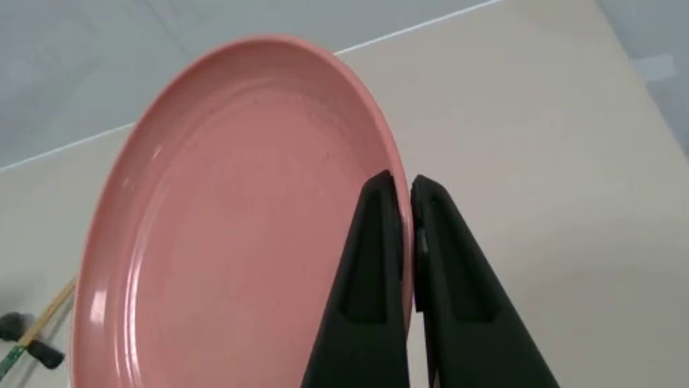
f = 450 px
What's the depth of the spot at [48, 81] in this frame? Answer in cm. Around 87.0 centimetres
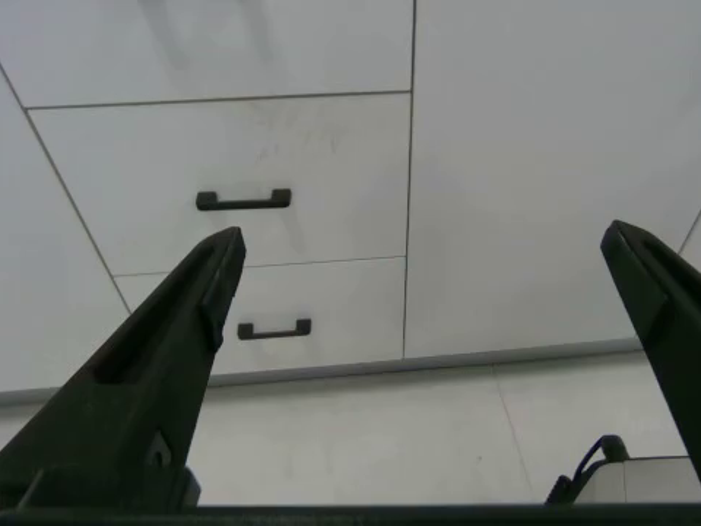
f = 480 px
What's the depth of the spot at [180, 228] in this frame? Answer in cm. Around 58.1 centimetres
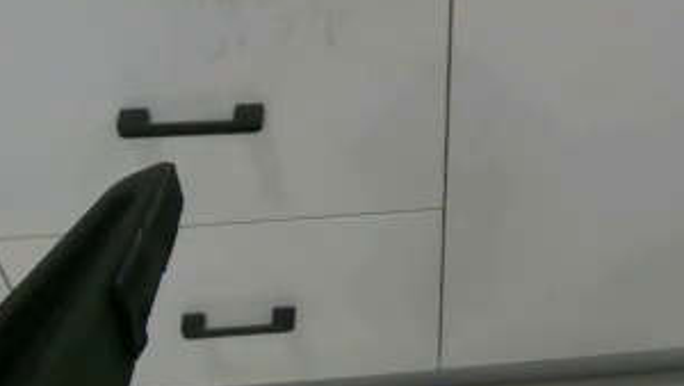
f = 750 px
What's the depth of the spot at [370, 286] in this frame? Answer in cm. Around 67.1 centimetres
